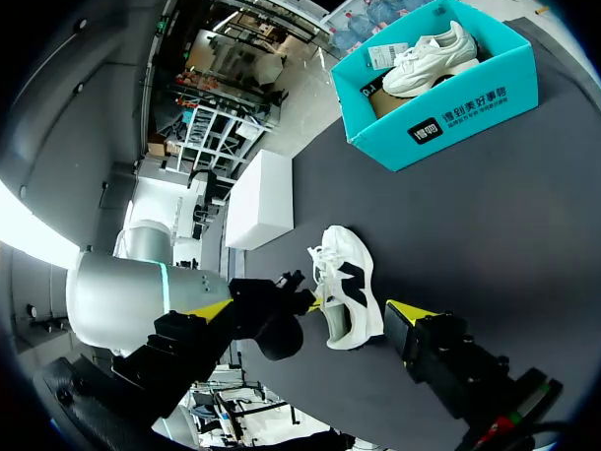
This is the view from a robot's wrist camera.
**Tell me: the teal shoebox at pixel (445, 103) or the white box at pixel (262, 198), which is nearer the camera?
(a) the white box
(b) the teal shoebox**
(b)

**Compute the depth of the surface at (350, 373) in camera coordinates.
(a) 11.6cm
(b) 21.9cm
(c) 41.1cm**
(c)

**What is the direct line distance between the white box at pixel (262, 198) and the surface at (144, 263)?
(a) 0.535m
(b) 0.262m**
(a)

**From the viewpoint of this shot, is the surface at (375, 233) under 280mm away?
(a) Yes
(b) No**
(b)

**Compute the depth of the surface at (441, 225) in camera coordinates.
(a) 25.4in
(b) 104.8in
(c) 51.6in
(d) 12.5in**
(d)

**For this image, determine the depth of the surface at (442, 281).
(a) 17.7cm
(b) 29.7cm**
(b)

